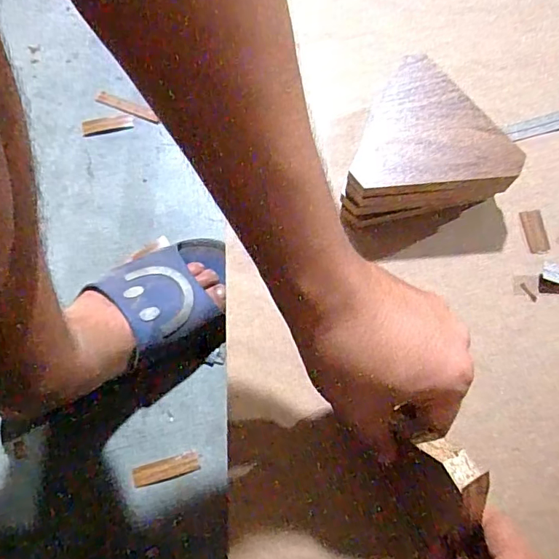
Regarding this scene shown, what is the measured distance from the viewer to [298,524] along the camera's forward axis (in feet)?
1.239

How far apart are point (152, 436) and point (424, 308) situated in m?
0.343

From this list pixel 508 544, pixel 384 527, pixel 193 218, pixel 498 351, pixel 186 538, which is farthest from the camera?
pixel 193 218

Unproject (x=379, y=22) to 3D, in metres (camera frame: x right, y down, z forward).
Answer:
(0.108, -0.278, 0.528)

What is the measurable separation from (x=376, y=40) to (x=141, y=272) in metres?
0.350

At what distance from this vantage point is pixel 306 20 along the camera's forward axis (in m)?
0.530

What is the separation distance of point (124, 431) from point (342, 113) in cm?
39.9

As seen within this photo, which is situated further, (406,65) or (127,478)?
(127,478)

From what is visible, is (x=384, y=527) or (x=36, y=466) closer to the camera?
(x=384, y=527)

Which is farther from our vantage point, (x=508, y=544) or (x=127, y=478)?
(x=127, y=478)

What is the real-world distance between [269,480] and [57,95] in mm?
560

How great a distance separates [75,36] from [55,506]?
598 millimetres

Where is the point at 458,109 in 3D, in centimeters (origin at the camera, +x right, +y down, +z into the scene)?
(15.5, -14.7, 42.1)

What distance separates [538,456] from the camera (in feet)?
1.286

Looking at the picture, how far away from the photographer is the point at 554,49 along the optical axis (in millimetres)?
520

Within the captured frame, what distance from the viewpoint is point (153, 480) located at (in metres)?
0.493

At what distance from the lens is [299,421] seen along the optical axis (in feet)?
1.321

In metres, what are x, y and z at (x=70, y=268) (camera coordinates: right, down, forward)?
(-0.241, -0.012, 0.561)

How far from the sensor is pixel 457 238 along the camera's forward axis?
0.448m

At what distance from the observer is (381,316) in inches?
10.32

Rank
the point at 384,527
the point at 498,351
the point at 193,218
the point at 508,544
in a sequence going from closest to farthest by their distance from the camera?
1. the point at 508,544
2. the point at 384,527
3. the point at 498,351
4. the point at 193,218

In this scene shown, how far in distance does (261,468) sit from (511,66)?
1.529 ft

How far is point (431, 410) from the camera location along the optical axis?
0.277 metres
